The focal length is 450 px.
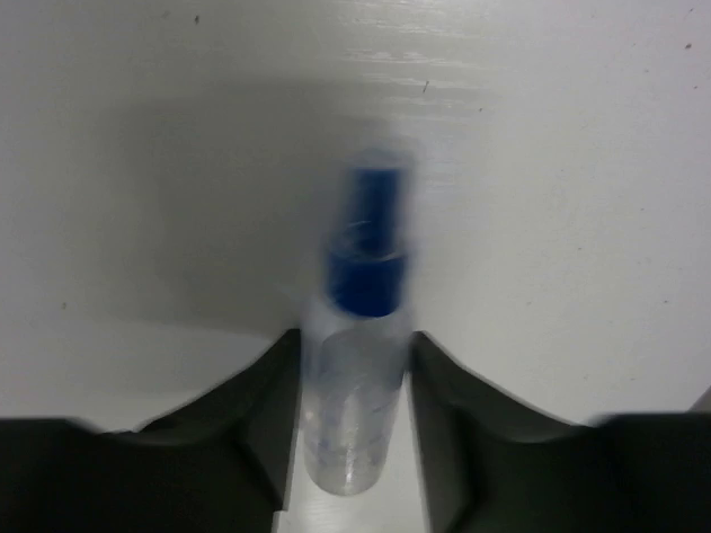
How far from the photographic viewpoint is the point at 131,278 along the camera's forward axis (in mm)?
125

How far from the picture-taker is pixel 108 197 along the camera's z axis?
0.109 metres

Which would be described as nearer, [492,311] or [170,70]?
[170,70]

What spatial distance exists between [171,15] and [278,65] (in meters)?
0.022

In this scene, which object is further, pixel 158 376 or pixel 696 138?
pixel 158 376

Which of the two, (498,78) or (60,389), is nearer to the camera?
(498,78)

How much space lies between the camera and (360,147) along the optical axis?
0.111 m

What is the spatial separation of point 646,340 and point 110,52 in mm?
210

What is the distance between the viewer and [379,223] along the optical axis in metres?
0.120

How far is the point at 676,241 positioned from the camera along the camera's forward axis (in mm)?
150

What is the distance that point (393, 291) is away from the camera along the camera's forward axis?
0.127 meters

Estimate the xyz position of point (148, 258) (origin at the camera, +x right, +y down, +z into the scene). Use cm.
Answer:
(-5.7, -0.2, 12.1)

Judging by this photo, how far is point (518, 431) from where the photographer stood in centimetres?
6.4

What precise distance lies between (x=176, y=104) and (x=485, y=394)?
0.090 meters

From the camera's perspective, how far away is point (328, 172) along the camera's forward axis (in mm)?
114

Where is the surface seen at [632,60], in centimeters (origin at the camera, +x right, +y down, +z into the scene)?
(6.8, -5.1, 10.8)

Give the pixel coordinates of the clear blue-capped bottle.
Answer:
(360, 369)

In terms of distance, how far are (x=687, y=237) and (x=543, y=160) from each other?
2.77 inches
